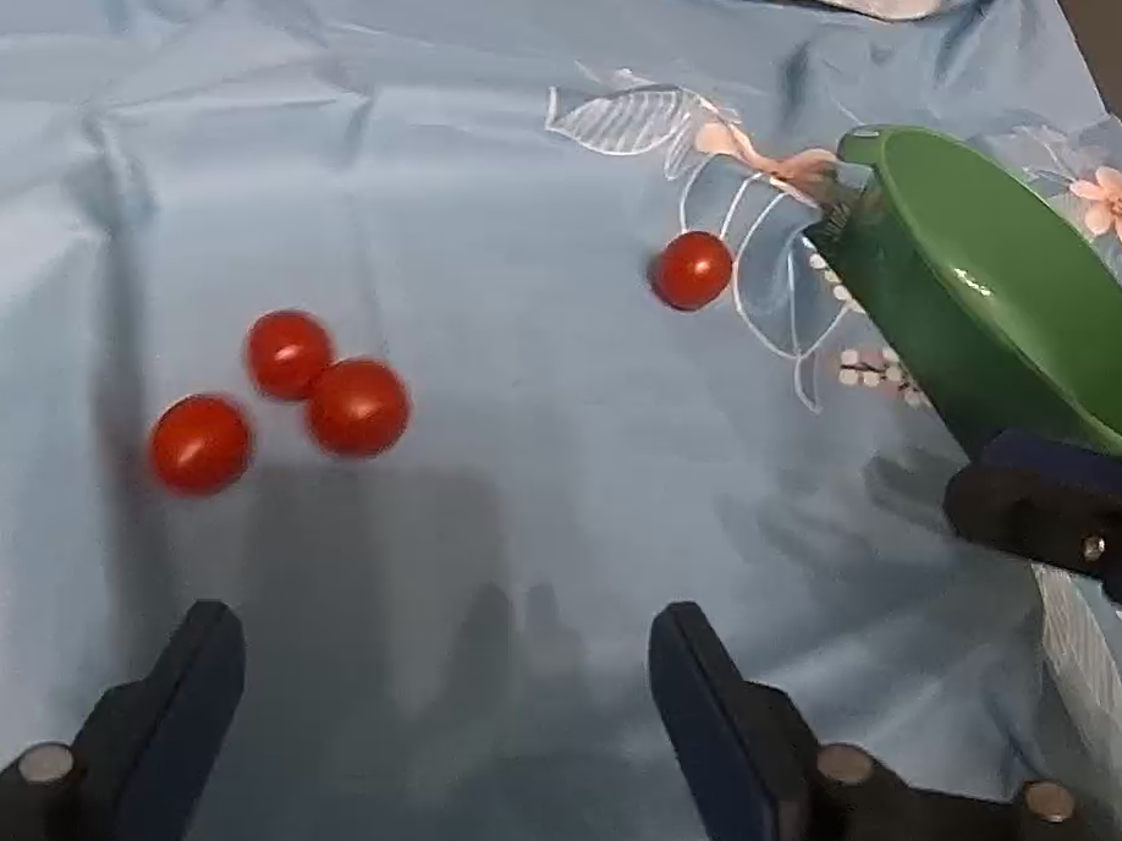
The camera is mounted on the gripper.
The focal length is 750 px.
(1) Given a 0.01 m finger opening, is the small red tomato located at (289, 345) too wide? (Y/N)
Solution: Y
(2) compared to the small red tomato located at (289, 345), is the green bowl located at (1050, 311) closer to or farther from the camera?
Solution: farther
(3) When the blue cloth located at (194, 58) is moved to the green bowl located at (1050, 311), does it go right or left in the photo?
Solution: right
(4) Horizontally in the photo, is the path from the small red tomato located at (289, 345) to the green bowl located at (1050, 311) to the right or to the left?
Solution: right
